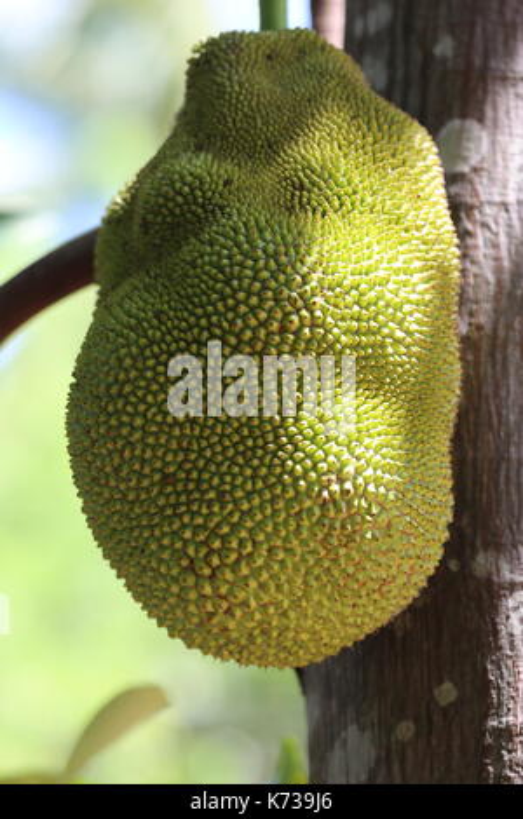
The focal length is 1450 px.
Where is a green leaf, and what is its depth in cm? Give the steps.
Location: (114, 724)
Opposite edges: (60, 778), (157, 687)
Apparent size = √((157 − 60)² + (778 − 687)²) = 133 px
True size ≈ 9.7 cm
Distance from the camera = focal length × true size / apparent size = 1450 × 9.7 / 133 = 105.8 cm
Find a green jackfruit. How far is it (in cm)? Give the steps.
Location: (262, 283)
Opposite edges: (262, 664), (293, 32)
Apparent size = √((293 − 262)² + (664 − 32)²) = 633 px
True size ≈ 36.2 cm
Distance from the camera = focal length × true size / apparent size = 1450 × 36.2 / 633 = 82.9 cm
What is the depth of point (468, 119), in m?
0.931
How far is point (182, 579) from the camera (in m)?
0.802
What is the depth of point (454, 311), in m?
0.888
